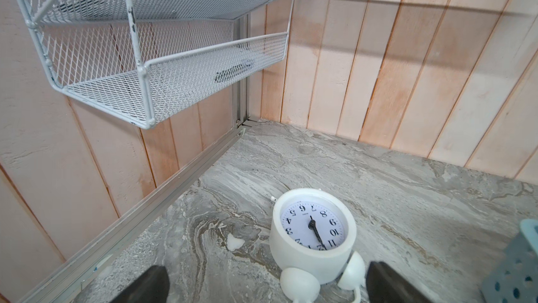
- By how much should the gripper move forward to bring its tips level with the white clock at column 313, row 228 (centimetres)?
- 10.0 cm
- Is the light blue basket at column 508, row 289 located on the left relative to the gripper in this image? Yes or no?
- no
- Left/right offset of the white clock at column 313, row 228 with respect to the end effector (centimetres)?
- 4.8 cm to the right
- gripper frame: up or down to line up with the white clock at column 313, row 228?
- down
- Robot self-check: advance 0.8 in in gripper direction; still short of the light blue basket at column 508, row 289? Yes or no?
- yes
